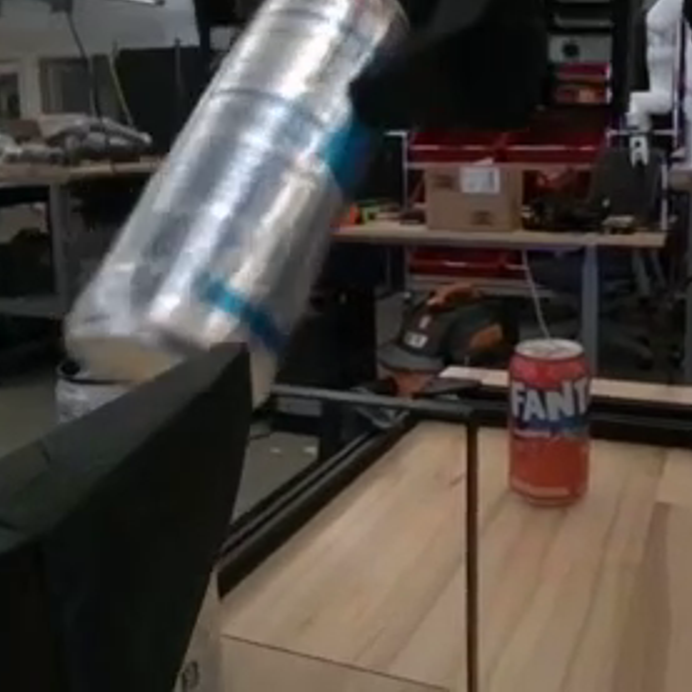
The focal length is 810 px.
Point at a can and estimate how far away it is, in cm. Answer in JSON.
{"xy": [545, 425], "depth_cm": 63.0}
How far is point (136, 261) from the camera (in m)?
0.20
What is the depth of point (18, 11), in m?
5.17
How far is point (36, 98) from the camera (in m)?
5.07
